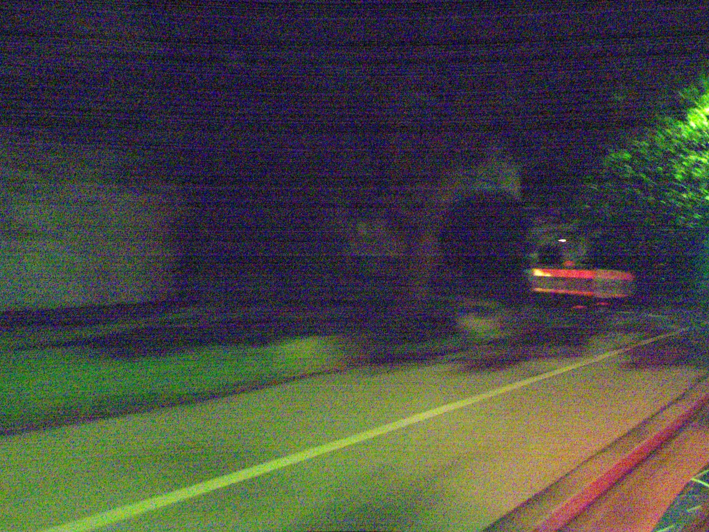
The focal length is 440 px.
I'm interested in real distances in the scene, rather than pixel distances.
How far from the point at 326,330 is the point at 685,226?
14171 millimetres

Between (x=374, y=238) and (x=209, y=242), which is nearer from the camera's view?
(x=209, y=242)

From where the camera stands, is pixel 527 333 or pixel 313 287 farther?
pixel 313 287

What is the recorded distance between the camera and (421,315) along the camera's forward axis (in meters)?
9.58

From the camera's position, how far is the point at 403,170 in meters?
10.0

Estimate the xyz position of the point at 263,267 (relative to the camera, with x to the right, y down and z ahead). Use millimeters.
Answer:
(-2268, 32, 11006)

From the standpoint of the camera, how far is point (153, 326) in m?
8.25

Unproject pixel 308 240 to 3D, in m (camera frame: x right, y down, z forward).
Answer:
(-1.21, -0.63, 11.46)

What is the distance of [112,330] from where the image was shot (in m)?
7.74

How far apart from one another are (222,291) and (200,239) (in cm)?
133

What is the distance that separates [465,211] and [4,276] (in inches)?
689

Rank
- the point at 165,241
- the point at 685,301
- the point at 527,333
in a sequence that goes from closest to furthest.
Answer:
the point at 527,333 → the point at 165,241 → the point at 685,301

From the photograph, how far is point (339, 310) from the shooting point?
10.6m

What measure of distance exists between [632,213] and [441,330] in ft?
39.8

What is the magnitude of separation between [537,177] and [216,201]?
40.0 feet

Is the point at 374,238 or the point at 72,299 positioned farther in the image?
the point at 374,238

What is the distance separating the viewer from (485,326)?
311 inches

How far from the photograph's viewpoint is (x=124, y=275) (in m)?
12.0

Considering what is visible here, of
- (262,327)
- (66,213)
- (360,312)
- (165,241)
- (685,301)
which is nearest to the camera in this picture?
(262,327)

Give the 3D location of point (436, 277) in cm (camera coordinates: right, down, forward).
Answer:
(415, 54, 2238)

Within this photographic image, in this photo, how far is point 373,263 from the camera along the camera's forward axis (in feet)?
81.8

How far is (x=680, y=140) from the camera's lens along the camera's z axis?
13.7 metres

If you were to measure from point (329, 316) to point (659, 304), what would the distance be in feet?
35.0
